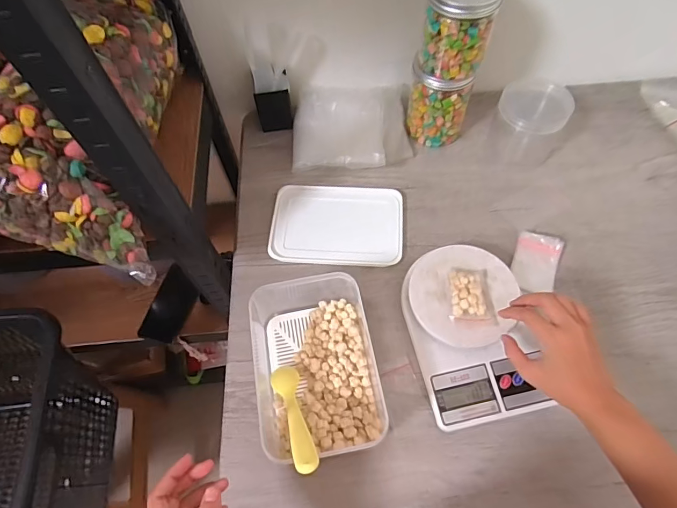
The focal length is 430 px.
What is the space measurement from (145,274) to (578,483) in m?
0.520

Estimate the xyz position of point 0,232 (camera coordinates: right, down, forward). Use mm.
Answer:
(-351, -23, 445)

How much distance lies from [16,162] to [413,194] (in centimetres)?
48.5

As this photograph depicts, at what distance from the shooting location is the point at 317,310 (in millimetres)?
549

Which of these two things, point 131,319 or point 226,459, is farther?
point 131,319

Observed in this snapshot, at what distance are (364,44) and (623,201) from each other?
450 millimetres

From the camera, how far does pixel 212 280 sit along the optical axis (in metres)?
0.607

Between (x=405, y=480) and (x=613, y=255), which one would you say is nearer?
(x=405, y=480)

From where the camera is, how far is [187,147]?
1.928 ft

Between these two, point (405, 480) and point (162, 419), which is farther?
point (162, 419)

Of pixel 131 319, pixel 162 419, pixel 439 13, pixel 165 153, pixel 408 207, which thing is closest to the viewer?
pixel 439 13

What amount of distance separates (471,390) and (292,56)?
1.800ft

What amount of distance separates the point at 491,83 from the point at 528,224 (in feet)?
0.954

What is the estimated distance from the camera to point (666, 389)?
0.507 metres

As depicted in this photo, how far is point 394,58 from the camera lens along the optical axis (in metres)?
0.657

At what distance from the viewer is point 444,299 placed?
523 mm

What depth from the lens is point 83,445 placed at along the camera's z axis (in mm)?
625

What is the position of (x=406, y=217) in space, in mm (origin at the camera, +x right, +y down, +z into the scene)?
(101, -55, 635)

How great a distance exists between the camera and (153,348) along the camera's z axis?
1136mm

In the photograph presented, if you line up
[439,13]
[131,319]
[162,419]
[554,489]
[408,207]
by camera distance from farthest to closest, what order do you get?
[162,419] → [131,319] → [408,207] → [439,13] → [554,489]

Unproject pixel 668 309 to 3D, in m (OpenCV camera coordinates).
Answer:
(0.427, 0.071, 0.552)

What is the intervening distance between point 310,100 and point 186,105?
7.48 inches

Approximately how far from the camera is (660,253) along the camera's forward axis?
23.15 inches
